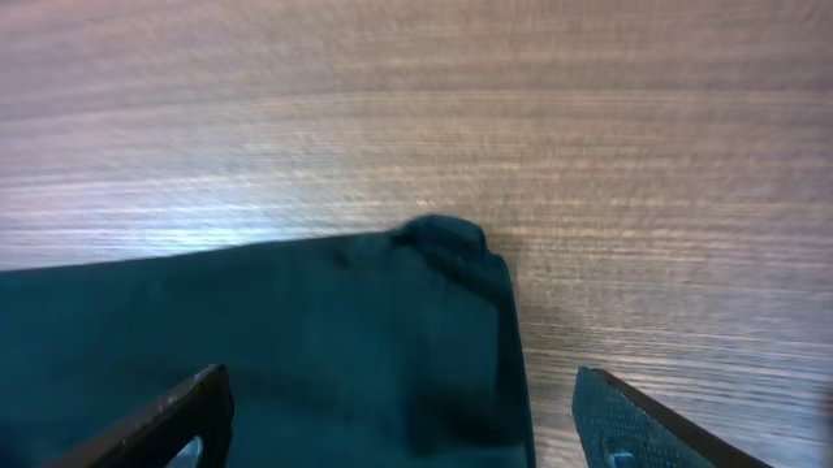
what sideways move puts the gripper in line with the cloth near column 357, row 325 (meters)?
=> 0.022 left
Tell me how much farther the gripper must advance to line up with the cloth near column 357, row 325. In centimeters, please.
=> 6.3
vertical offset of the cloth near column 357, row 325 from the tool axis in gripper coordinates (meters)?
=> 0.031 down
